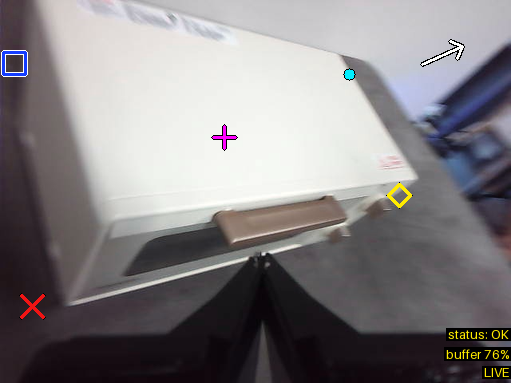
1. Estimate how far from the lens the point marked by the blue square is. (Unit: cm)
~47.4 centimetres
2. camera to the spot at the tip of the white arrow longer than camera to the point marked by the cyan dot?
yep
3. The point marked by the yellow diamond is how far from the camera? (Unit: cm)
~77.3 centimetres
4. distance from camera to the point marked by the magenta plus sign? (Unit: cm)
~29.6 centimetres
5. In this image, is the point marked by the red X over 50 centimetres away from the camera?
nope
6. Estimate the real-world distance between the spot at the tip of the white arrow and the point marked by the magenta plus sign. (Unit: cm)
~128.6 centimetres
